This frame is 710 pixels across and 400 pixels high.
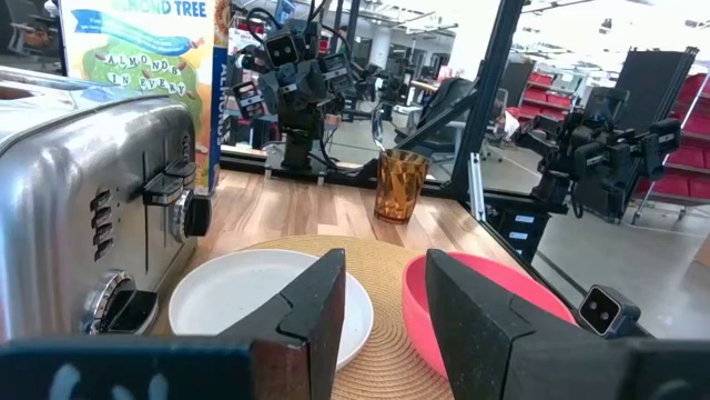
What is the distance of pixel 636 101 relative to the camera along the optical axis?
3452 mm

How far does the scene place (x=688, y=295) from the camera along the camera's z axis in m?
2.561

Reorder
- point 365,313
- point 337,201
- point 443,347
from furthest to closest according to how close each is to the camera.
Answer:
point 337,201 → point 365,313 → point 443,347

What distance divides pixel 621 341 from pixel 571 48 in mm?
5552

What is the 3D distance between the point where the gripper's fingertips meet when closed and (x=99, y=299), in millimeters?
195

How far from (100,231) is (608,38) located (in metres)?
5.475

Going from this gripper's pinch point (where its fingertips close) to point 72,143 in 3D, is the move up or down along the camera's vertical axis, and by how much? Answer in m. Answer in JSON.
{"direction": "up", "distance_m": 0.050}

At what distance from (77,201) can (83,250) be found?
2.9 centimetres

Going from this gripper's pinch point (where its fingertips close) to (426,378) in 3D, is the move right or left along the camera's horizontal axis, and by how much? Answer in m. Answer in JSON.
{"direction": "right", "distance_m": 0.050}

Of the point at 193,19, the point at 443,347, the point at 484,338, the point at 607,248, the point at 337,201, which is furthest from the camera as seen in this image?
the point at 607,248

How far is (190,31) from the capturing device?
481 millimetres

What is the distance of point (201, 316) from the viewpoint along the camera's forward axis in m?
0.323

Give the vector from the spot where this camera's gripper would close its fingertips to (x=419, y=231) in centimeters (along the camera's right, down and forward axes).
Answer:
(9.6, 3.0, 50.2)

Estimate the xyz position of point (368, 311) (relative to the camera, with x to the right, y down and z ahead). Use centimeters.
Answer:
(1.1, 10.7, 35.3)

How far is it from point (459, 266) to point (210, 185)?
1.829 feet

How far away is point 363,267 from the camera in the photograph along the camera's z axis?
0.468 m

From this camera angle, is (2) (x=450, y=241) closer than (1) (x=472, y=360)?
No

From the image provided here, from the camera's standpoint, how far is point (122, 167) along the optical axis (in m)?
0.227

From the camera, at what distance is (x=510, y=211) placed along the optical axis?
0.828 meters

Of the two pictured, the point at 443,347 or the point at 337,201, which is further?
the point at 337,201

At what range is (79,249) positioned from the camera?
0.633ft

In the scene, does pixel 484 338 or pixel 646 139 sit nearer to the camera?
pixel 484 338

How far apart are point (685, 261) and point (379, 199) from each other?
390.1cm

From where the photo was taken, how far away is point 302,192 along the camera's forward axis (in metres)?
0.680

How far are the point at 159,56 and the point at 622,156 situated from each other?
811 millimetres

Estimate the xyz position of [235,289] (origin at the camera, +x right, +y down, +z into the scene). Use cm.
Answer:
(-12.4, 8.8, 36.7)

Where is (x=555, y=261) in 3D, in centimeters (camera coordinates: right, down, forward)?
(149.3, 44.2, 269.4)
